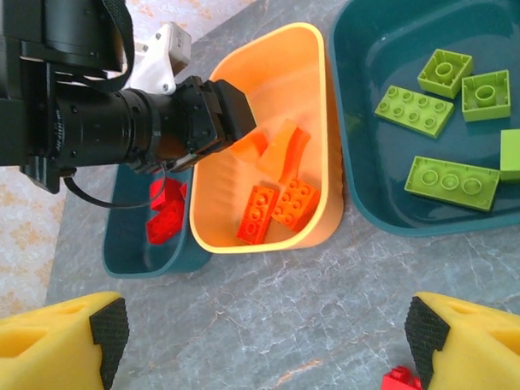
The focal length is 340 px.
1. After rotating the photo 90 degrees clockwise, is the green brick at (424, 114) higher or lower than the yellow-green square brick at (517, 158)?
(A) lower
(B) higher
B
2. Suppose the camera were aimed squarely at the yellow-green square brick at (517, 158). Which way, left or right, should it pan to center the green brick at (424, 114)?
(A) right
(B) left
B
